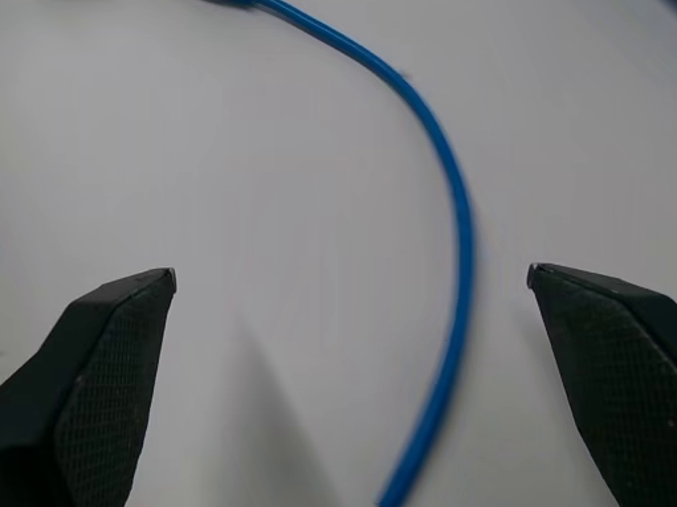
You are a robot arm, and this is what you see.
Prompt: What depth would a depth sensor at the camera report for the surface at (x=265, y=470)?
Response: 12.8 cm

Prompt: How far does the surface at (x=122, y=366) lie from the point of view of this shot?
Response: 7.2 cm

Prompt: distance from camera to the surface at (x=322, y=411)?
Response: 13.5 cm

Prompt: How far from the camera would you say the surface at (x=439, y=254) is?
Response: 15.4 cm

